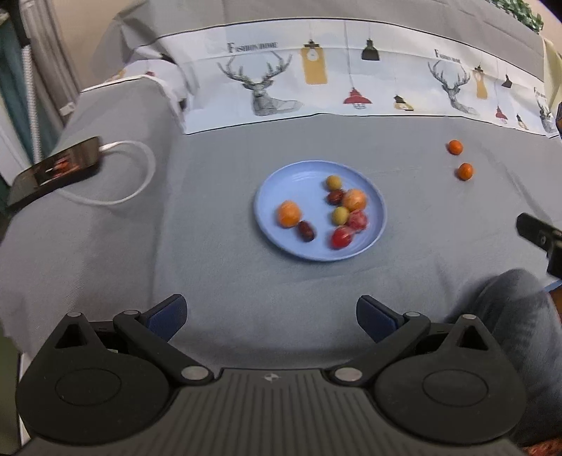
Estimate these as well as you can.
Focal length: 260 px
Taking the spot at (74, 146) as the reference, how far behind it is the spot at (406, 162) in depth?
19.5 centimeters.

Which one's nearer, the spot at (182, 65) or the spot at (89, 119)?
The spot at (89, 119).

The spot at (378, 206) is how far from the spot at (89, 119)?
50.6 centimeters.

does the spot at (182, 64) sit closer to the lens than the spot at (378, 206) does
No.

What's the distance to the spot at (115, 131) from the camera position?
31.2 centimeters.

